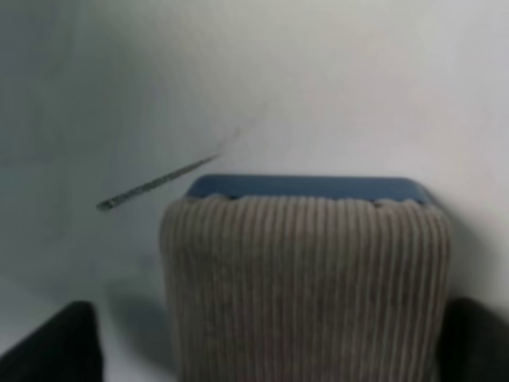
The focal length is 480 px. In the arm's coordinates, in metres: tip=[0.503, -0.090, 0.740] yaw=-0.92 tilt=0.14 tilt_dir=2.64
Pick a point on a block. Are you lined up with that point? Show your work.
Block: pixel (306, 286)
Where the gripper would land: (266, 312)
Error right in the picture ≈ 0.009 m
Error up in the picture ≈ 0.021 m
Picture right, in the arm's axes = (cos(yaw), sin(yaw)) = (cos(-0.92), sin(-0.92)) = (0.606, -0.796)
Picture up, in the arm's axes = (-sin(yaw), cos(yaw)) = (0.796, 0.606)
Move = error right × picture right + error up × picture up = 0.009 × (0.606, -0.796) + 0.021 × (0.796, 0.606) = (0.022, 0.006) m
Target = tip + move = (0.503, -0.090) + (0.022, 0.006) = (0.525, -0.084) m
Distance to move = √(0.022² + 0.006²) = 0.023 m
Lined up (within 0.02 m)? 0.023 ≥ 0.02, so no
